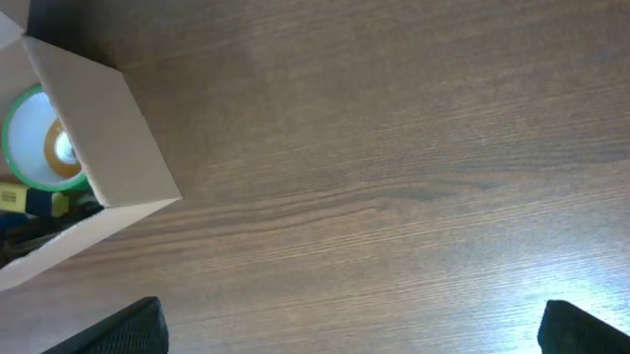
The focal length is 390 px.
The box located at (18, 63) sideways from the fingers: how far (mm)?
263 mm to the left.

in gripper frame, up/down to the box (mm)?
23 mm up.

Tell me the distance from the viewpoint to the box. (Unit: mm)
301 mm.

